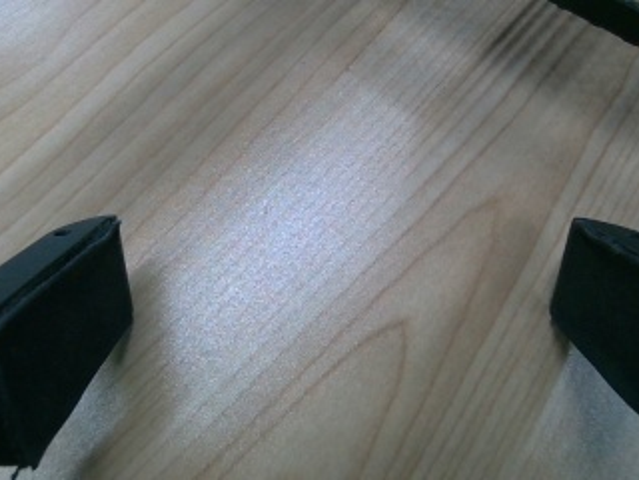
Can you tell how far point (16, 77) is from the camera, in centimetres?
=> 11.8 centimetres
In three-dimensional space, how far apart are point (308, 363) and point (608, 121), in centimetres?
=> 10.2 centimetres
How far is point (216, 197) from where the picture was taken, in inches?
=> 4.2 inches
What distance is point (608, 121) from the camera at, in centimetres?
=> 11.7 centimetres
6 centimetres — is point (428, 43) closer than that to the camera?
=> nope
